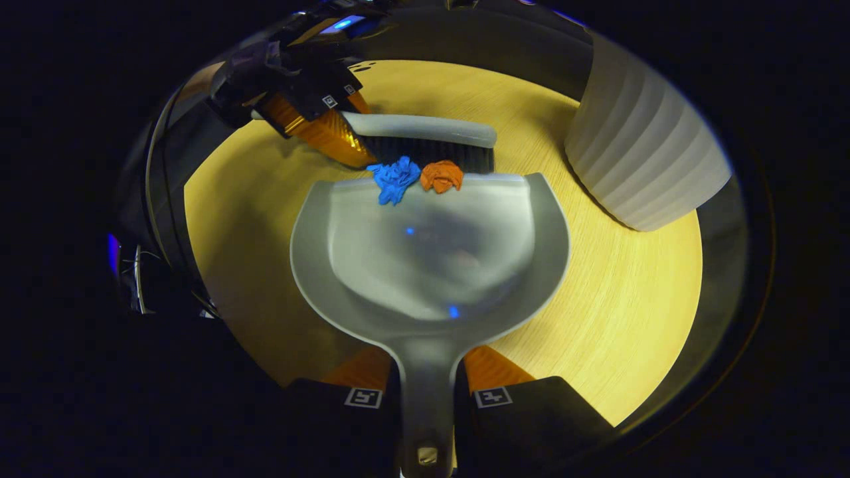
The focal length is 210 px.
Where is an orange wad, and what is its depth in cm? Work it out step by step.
Location: (441, 176)
Endpoints: (420, 177), (463, 177)
Size in the image = 463 - 420 = 43 px
True size ≈ 3.7 cm
Depth = focal length · true size / size in the image = 210 · 3.7 / 43 = 18.1 cm
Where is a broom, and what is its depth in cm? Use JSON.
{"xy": [425, 133], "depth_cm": 14.7}
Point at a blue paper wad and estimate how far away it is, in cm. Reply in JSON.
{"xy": [394, 179], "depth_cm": 17.7}
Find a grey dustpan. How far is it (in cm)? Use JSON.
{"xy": [431, 265], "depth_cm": 16.2}
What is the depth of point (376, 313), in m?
0.146
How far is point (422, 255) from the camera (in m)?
0.165
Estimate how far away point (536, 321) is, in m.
0.148
